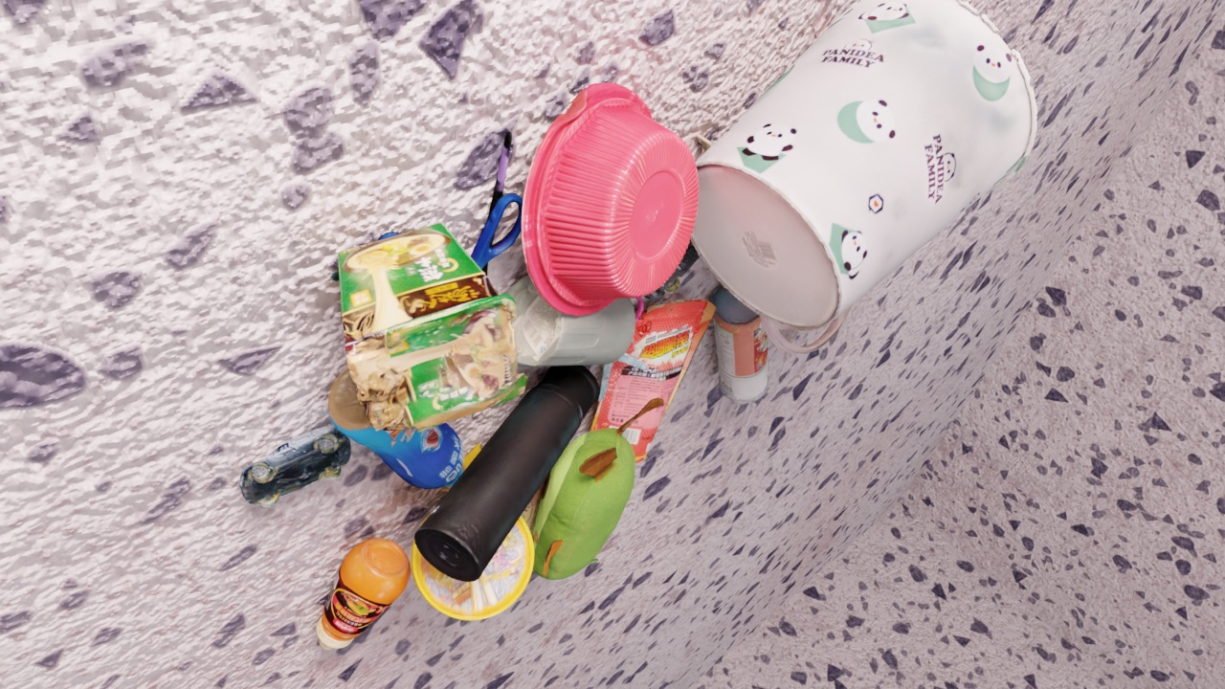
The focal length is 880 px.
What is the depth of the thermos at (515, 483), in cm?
84.3
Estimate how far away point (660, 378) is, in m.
0.99
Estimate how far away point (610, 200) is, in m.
0.68
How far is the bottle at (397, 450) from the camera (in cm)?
77.5
